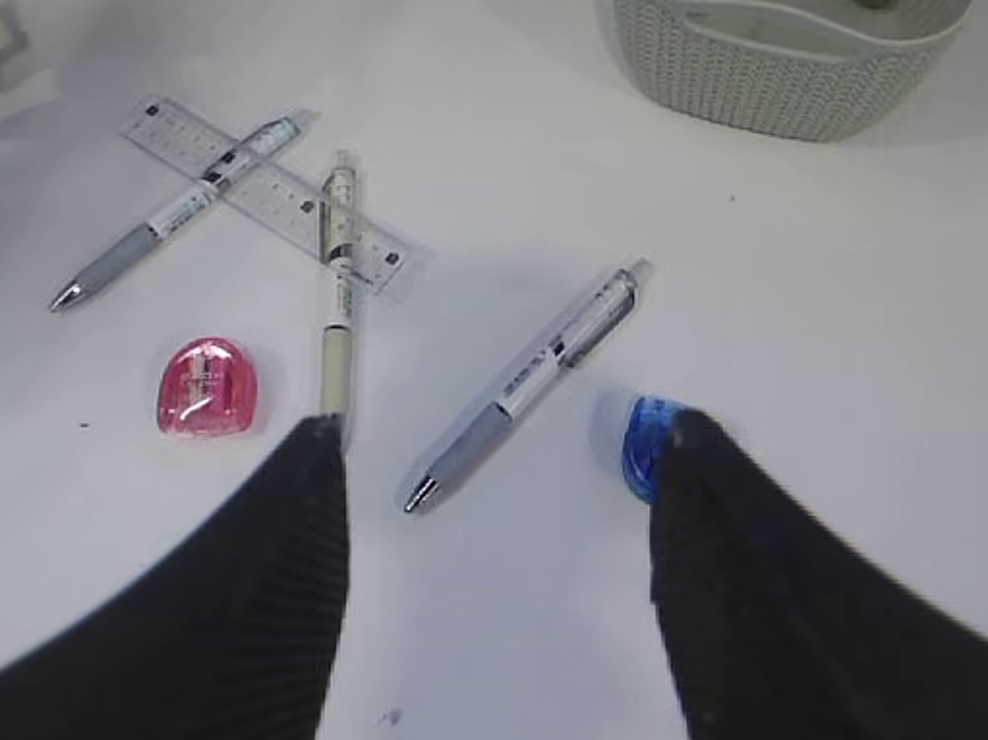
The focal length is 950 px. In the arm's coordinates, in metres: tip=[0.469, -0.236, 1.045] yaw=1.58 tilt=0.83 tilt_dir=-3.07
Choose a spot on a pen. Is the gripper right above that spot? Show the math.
Pen: at (590, 325)
Where the gripper would land: (524, 577)
Offset right in the image ≈ 0.031 m
Offset up in the image ≈ 0.102 m
Image right, in the arm's axes = (cos(yaw), sin(yaw)) = (cos(1.58), sin(1.58)) = (-0.009, 1.000)
Image up, in the arm's axes = (-sin(yaw), cos(yaw)) = (-1.000, -0.009)
Move = offset right · image right + offset up · image up = 0.031 · (-0.009, 1.000) + 0.102 · (-1.000, -0.009) = (-0.102, 0.030) m
New position = tip + move = (0.469, -0.236) + (-0.102, 0.030) = (0.367, -0.206) m
Length of the move = √((-0.102)² + 0.030²) = 0.106 m
Lined up (within 0.02 m)? 0.106 ≥ 0.02, so no
